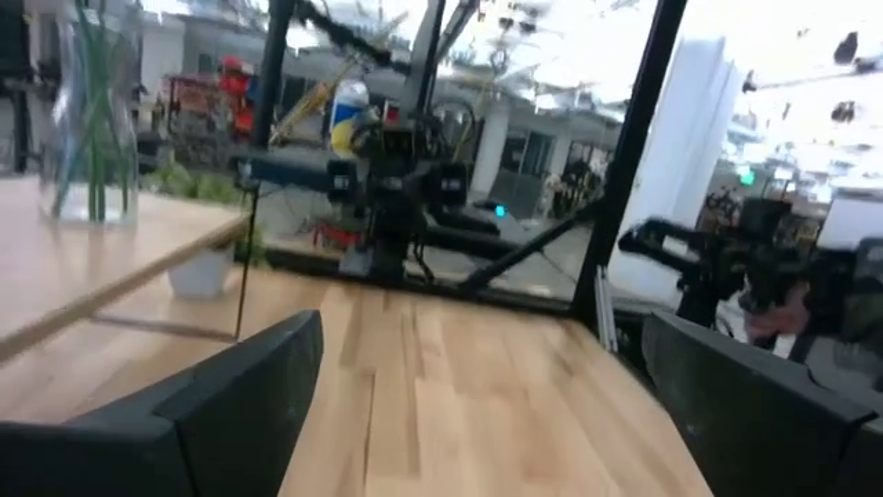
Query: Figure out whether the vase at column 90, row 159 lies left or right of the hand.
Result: left
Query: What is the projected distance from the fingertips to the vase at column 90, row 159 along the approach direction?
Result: 0.225 m
